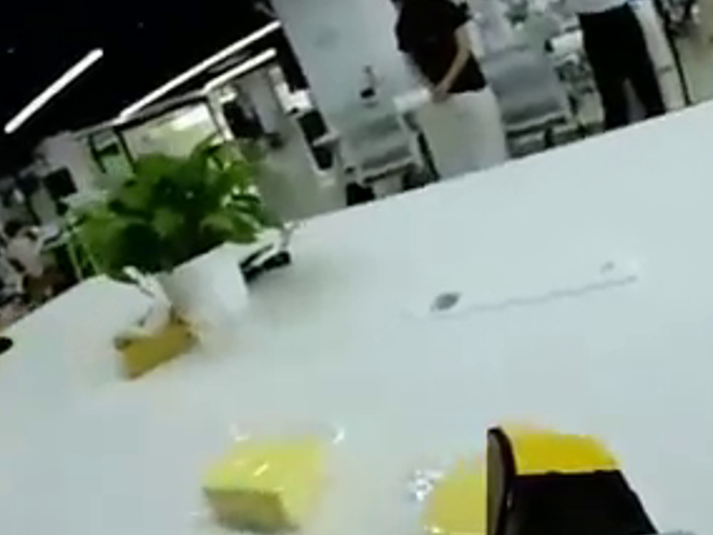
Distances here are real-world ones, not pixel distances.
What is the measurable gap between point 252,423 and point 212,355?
0.254 m

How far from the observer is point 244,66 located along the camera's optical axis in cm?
535.9

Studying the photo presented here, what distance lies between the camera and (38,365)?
1.053 metres

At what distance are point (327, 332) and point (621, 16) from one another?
8.371 feet

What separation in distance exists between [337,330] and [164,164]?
408 mm

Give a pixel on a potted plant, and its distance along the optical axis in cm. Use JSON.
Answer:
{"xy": [174, 214], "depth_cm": 79.7}

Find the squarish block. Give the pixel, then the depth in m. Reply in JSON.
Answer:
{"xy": [269, 480], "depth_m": 0.399}

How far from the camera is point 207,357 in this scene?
0.797 m

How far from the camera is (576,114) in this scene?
3.015m

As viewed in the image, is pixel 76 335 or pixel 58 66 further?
pixel 58 66

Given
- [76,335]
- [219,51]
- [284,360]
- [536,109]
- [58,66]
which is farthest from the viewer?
[219,51]

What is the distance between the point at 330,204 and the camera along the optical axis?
17.273 feet

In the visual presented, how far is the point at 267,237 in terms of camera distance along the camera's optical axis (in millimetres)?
1264

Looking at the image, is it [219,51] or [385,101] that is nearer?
[385,101]

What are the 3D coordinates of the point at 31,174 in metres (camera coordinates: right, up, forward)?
(-3.506, 0.972, 4.913)

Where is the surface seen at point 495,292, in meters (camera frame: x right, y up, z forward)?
(0.174, -0.033, 0.643)

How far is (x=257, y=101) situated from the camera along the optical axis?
5480mm

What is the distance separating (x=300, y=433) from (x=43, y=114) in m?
5.598

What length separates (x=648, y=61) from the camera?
2457 mm

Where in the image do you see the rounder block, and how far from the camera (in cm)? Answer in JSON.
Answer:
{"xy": [453, 518], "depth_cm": 32.1}
